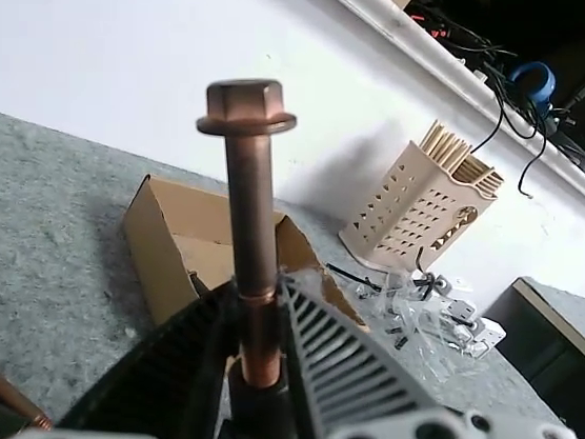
Q: Which way along the image's horizontal axis does the copper bolt seen at <246, 112> need to go to meet the perforated beige holder seen at <436, 188>? Reply with left or right.
A: right
Q: Is the perforated beige holder seen at <436, 188> closer to the camera than the copper bolt seen at <246, 112>? Answer closer if so, farther if not.
A: farther
